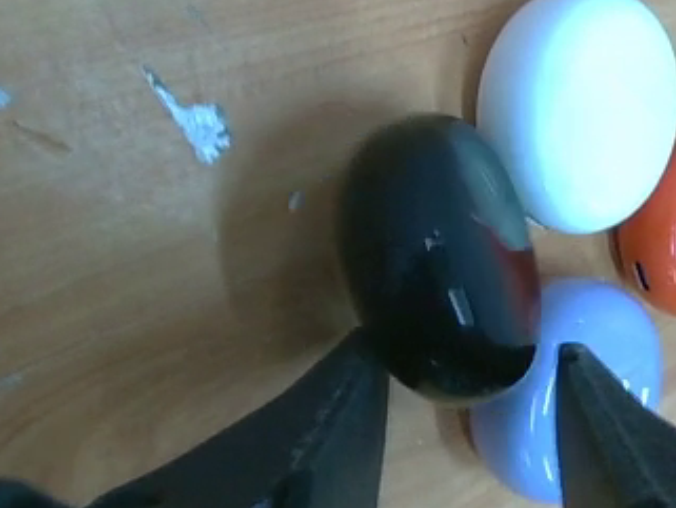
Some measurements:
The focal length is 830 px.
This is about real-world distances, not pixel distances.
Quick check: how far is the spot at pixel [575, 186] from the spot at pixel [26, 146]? 9.2 centimetres
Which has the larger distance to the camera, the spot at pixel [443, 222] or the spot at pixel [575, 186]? The spot at pixel [575, 186]
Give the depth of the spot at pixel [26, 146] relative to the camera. 12.0 centimetres
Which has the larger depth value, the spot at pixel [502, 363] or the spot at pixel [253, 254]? The spot at pixel [253, 254]
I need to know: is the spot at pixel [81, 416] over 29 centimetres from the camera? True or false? False
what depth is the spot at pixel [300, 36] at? 13.8 centimetres
